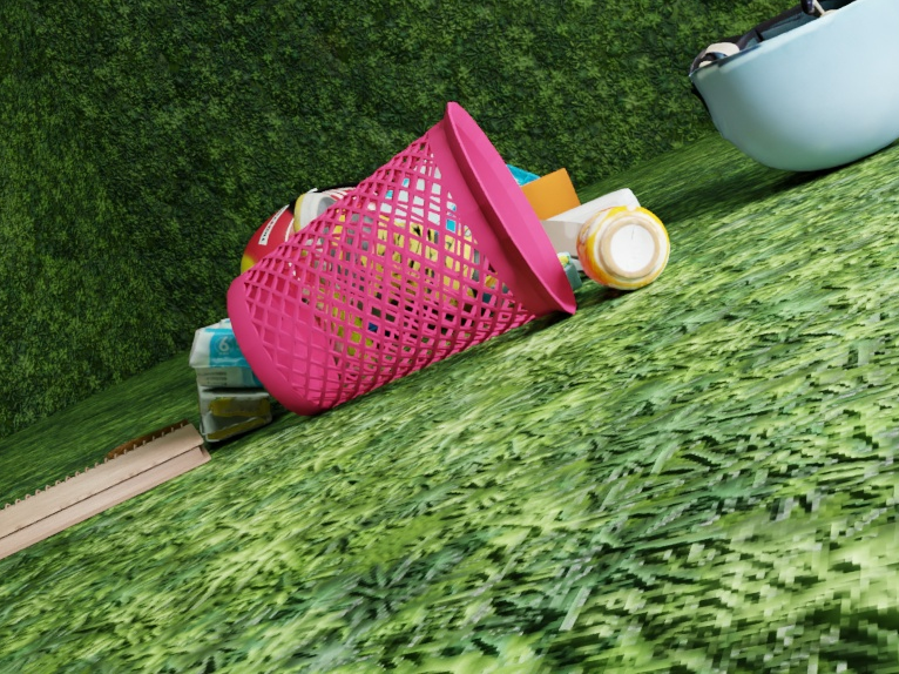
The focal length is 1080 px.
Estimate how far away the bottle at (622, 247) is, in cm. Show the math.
Opposite edges: (576, 246), (670, 246)
Real span parallel to the image plane ≈ 7.2 cm
Span in pixels = 670 − 576 = 94 px
Distance from the camera = focal length × real span ÷ span in pixels = 1080 × 7.2 ÷ 94 = 82.7 cm
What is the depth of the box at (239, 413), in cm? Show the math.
Opposite edges: (200, 414), (272, 414)
Real span parallel to the image plane ≈ 6.8 cm
Span in pixels = 272 − 200 = 72 px
Distance from the camera = focal length × real span ÷ span in pixels = 1080 × 6.8 ÷ 72 = 102.0 cm
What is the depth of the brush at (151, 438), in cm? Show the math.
Opposite edges: (104, 457), (188, 420)
Real span parallel to the image plane ≈ 9.3 cm
Span in pixels = √((188 − 104)² + (457 − 420)²) = 92 px
Distance from the camera = focal length × real span ÷ span in pixels = 1080 × 9.3 ÷ 92 = 109.2 cm
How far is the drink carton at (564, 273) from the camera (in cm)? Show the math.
Opposite edges: (500, 286), (582, 285)
Real span parallel to the image plane ≈ 7.3 cm
Span in pixels = √((582 − 500)² + (286 − 285)²) = 82 px
Distance from the camera = focal length × real span ÷ span in pixels = 1080 × 7.3 ÷ 82 = 96.1 cm
